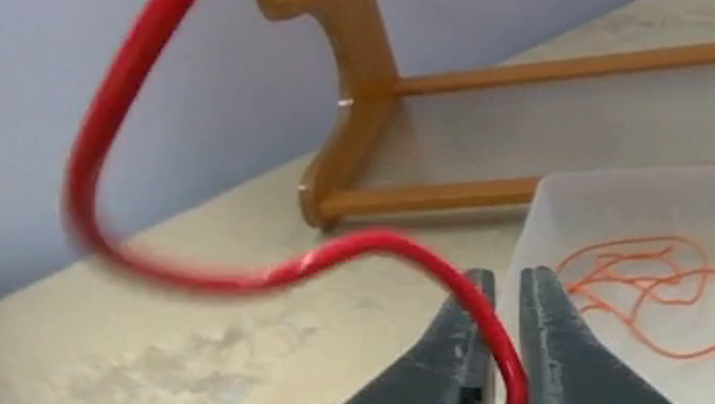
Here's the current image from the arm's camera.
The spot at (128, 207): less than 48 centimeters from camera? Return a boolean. False
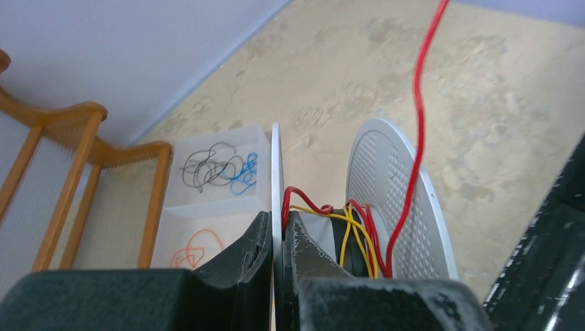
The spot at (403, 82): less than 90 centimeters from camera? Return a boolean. True
